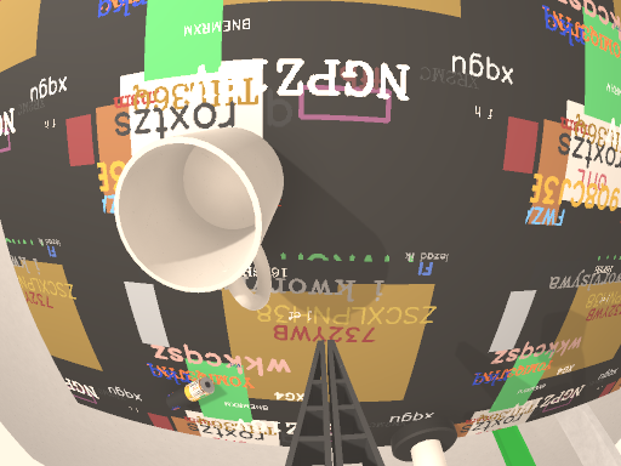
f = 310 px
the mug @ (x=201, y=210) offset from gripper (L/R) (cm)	left by 9
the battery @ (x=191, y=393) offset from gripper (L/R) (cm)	left by 13
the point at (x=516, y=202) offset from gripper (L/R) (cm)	right by 17
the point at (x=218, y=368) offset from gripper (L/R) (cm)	left by 10
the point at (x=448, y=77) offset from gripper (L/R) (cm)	right by 10
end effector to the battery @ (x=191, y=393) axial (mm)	123
